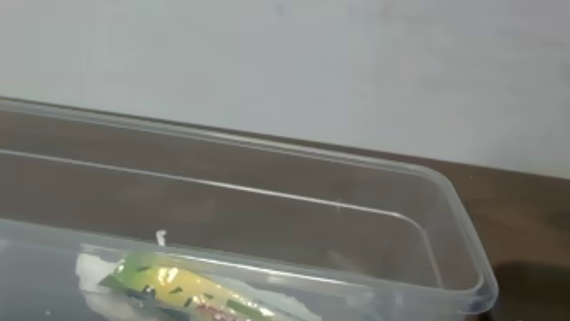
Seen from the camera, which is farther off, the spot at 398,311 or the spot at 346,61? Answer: the spot at 346,61
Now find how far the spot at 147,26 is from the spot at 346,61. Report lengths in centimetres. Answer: around 20.9 cm
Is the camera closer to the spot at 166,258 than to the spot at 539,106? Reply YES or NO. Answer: YES
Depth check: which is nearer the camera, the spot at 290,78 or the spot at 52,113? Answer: the spot at 52,113
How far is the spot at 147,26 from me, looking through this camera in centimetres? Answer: around 58.6 cm
